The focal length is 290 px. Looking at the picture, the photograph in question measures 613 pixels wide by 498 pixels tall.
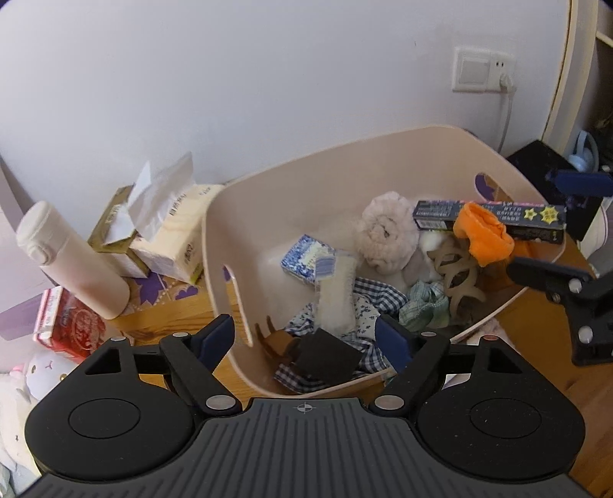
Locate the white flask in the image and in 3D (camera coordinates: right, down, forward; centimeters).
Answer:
(73, 260), at (-26.5, 0.5, 24.1)

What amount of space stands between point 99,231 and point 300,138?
0.339 meters

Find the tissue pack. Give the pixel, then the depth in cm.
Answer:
(172,230), 30.8 cm

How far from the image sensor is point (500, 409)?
0.050 m

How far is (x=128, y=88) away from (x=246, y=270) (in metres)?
0.307

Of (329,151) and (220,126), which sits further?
(220,126)

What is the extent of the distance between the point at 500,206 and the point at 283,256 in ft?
0.783

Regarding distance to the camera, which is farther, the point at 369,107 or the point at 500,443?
the point at 369,107

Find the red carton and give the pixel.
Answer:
(69, 326)

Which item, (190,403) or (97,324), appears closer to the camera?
(190,403)

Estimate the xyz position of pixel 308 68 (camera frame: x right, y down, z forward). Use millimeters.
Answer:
(1, -264, 339)

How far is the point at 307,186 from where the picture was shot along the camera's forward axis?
287 millimetres

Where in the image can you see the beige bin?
(215,244)

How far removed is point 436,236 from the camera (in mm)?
283

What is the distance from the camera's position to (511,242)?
190 millimetres

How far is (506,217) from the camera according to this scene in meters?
0.199

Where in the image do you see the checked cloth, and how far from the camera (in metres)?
(368,295), 0.278 metres

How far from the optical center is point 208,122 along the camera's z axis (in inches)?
14.31

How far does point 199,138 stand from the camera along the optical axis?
1.235 feet

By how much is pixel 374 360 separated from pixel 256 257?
0.572 feet

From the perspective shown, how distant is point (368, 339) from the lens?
9.55 inches

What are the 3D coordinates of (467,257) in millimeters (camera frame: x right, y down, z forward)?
(148, 1, 235)
